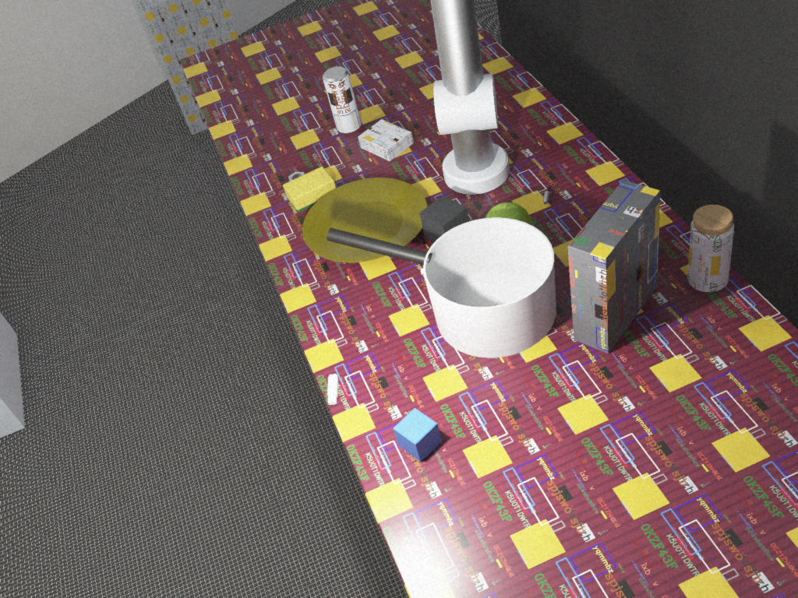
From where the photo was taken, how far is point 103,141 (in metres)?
3.426

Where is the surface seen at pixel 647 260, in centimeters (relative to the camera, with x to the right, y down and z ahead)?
(37.2, -5.8, 132.9)

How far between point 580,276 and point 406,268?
0.382 meters

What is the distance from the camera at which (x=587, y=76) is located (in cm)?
210.9

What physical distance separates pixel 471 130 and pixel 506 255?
0.257 m

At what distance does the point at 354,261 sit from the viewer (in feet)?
5.099

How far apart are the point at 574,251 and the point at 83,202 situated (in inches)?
93.85

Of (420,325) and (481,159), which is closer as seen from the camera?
(420,325)

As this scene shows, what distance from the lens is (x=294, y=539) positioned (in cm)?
204.9

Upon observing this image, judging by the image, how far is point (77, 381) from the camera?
2.539 metres

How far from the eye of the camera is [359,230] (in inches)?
64.36

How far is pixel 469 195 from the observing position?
5.428 ft

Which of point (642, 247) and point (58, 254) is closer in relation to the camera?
point (642, 247)

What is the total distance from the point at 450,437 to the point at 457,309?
187mm

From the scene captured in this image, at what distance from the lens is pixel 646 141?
1958 mm

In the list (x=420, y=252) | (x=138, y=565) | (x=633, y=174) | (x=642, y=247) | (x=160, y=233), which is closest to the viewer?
(x=642, y=247)

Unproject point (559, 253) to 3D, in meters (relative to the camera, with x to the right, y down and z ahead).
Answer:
(0.272, -0.077, 1.504)
